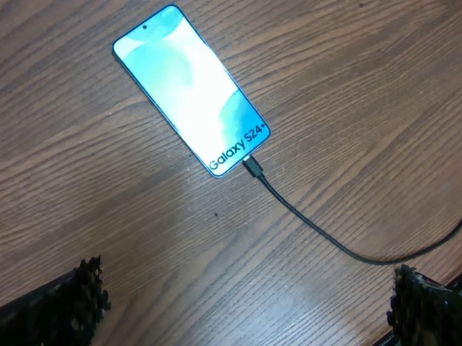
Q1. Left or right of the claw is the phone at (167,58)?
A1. In the photo, the phone is found to the left of the gripper.

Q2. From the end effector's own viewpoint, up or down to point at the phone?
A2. Per the wrist feed, pointing the jaws at the phone needs a move up.

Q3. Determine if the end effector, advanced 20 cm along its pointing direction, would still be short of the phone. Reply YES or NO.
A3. YES

